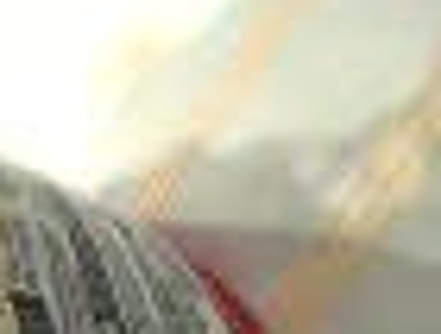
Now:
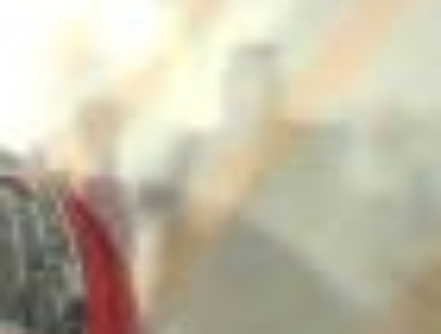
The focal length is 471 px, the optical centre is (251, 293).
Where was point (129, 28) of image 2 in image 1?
[183, 66]
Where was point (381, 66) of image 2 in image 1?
out of view
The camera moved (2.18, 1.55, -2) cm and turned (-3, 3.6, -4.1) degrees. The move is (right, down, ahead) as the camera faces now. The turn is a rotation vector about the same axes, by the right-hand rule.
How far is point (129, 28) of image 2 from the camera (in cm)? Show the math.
In image 1: (183, 66)
Lens distortion: too large to triangulate
Depth: about 17.4 cm
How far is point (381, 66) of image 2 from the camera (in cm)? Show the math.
In image 1: out of view, so can't triangulate
Depth: about 12.3 cm
